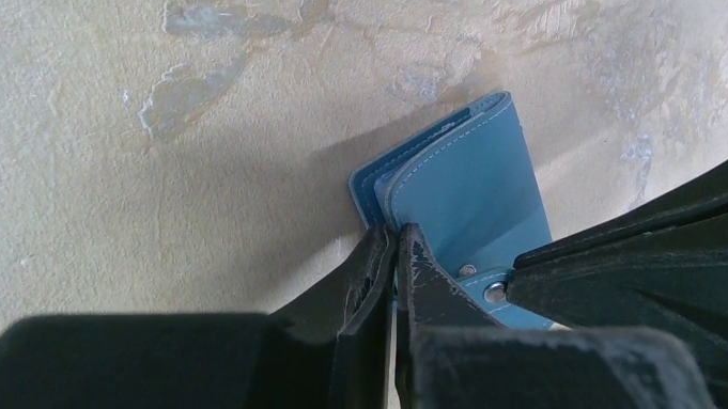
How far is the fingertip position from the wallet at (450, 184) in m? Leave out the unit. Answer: 0.026
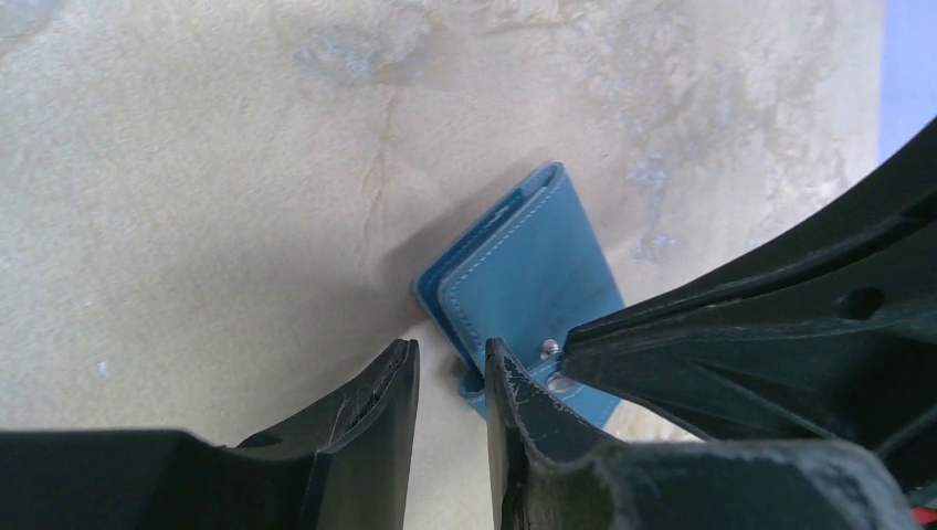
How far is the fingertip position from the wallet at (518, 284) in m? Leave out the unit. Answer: 0.036
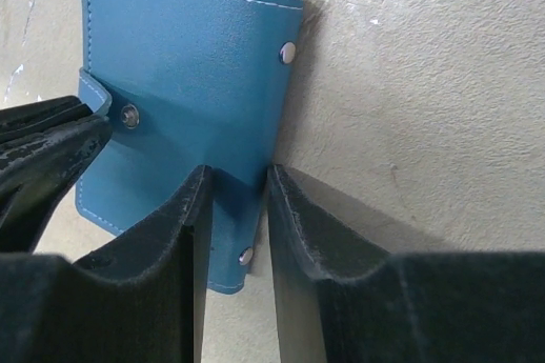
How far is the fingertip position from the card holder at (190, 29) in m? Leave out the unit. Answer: 0.048
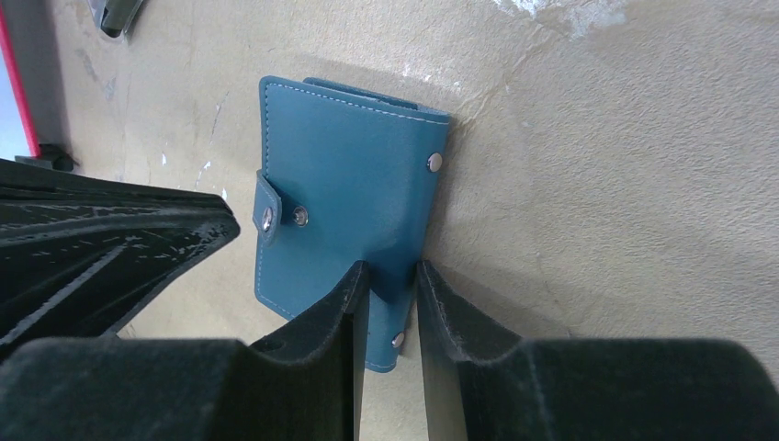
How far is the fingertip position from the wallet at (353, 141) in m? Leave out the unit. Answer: 0.048
